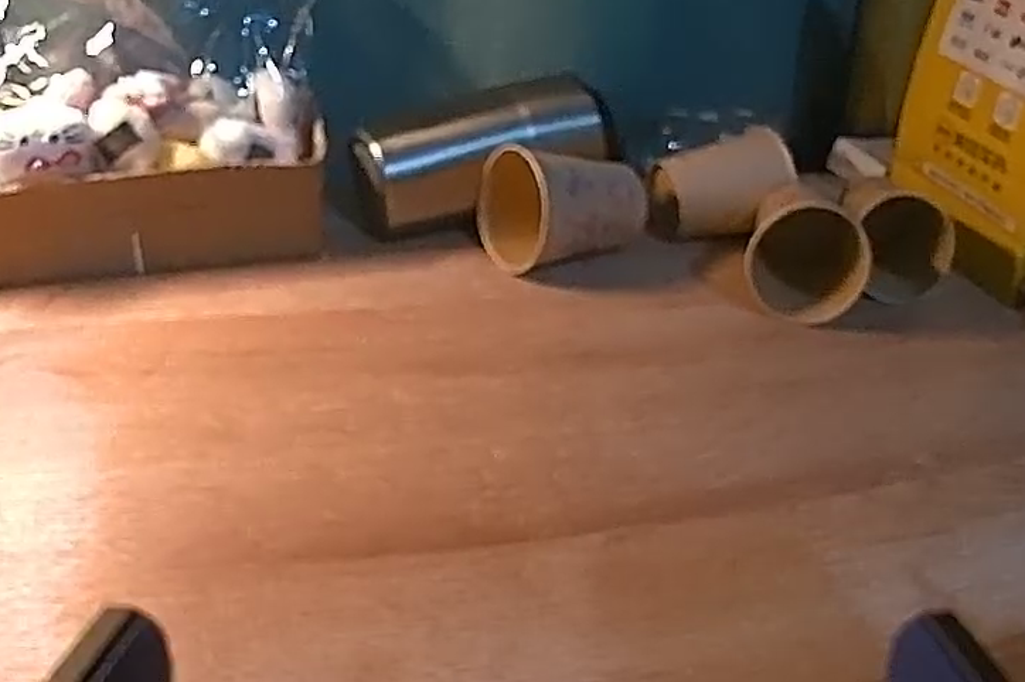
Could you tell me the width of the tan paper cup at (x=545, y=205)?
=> About 2.4 in.
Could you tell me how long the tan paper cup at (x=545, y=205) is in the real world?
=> About 4.0 in.
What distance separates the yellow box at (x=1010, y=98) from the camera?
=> About 19.2 in.
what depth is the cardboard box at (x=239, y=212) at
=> About 18.5 in.
